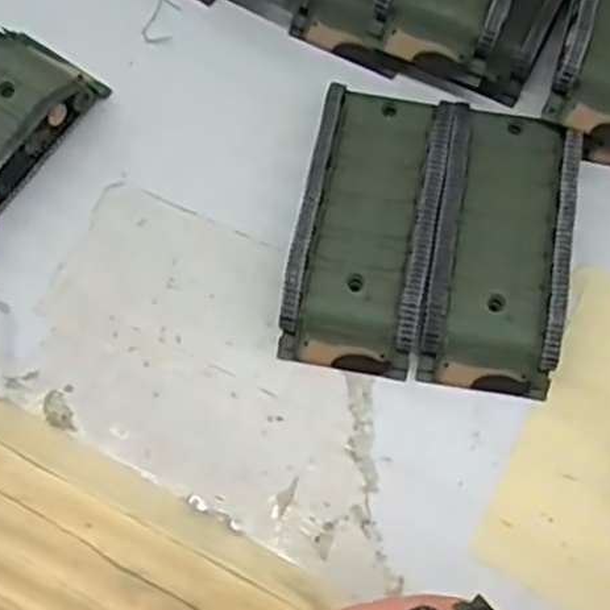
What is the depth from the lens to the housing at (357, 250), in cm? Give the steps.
Edge pixels: (387, 98), (340, 370)
Physical size parallel to the image plane ≈ 9.1 cm
Size in pixels = √((387 − 340)² + (370 − 98)²) = 276 px
Focal length ≈ 840 px
Distance = focal length × physical size / size in pixels = 840 × 9.1 / 276 = 27.7 cm
